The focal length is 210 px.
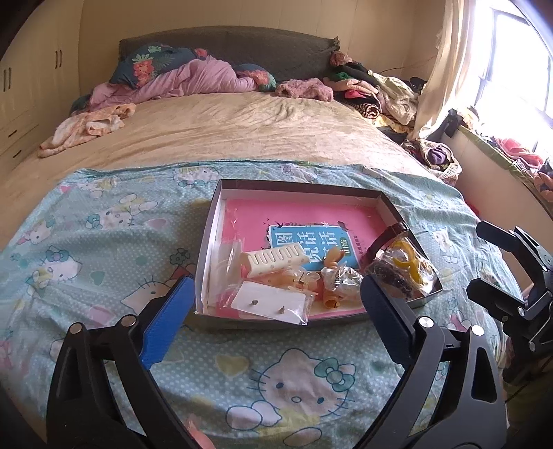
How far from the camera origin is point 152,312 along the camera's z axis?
0.07 m

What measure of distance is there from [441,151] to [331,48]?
1.38 metres

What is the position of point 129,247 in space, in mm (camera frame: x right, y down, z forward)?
(-204, 37, 243)

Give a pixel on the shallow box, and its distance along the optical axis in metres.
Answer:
(301,185), 0.353 metres

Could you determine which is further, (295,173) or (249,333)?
(295,173)

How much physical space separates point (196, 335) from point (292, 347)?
0.10 metres

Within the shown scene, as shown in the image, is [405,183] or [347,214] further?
[405,183]

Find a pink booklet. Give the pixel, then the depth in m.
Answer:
(303,220), 0.333 m

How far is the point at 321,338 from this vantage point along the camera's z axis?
198mm

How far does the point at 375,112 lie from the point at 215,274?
5.630 feet

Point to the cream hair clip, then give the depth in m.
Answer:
(275,262), 0.219 m

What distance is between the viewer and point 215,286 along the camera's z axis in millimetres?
213

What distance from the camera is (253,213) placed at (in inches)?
13.00

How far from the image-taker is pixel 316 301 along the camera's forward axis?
0.23 meters

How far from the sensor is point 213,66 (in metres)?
1.09

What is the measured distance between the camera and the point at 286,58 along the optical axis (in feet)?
5.03

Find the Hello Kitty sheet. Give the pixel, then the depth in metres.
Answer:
[103,241], 0.231 metres

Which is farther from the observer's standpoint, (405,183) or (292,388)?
(405,183)

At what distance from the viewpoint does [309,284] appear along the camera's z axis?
0.22 meters

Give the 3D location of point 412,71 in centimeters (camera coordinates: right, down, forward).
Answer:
(148.3, -162.0, 152.8)

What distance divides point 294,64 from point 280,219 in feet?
6.23

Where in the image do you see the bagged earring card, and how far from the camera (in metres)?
(273, 306), 0.180 metres
